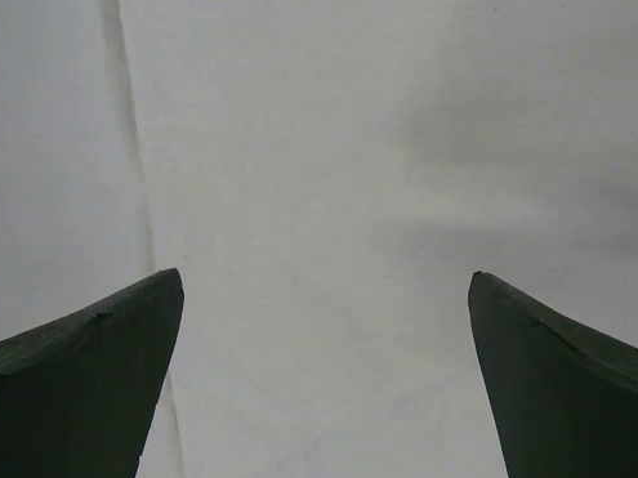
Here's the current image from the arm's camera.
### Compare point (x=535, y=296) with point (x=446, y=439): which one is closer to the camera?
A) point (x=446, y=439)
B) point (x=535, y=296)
B

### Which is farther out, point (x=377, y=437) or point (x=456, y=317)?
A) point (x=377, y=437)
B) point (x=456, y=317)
A

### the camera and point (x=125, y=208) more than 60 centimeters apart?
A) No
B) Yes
A

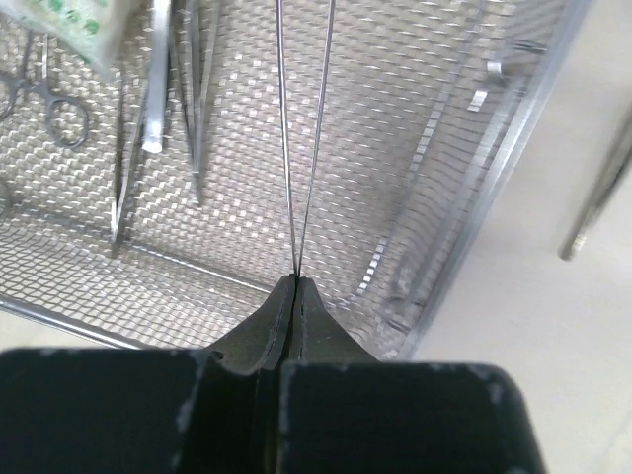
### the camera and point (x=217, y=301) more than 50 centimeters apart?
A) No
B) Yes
A

